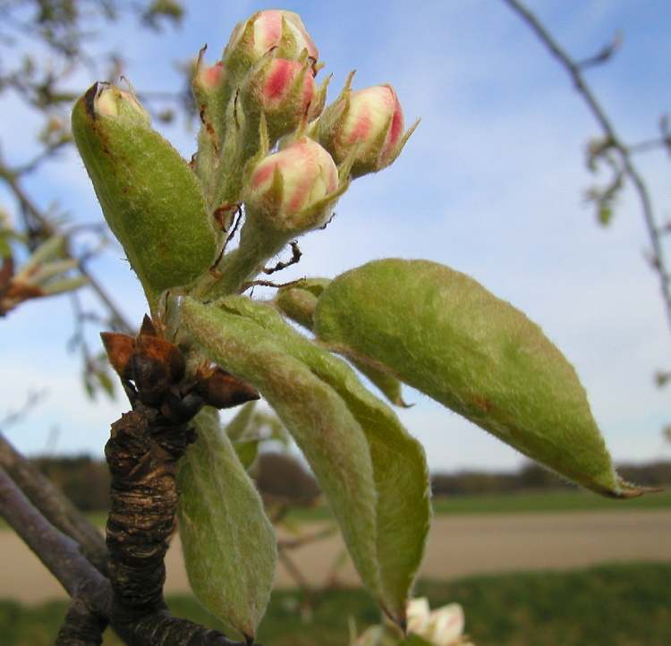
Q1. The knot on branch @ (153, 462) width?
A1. 0.8 centimetres

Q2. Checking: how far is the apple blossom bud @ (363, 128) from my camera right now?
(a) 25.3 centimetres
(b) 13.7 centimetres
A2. b

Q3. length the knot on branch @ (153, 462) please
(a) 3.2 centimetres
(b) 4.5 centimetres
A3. a

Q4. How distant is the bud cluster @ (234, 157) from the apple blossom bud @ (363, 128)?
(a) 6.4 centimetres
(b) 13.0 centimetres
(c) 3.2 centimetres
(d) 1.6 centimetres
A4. d

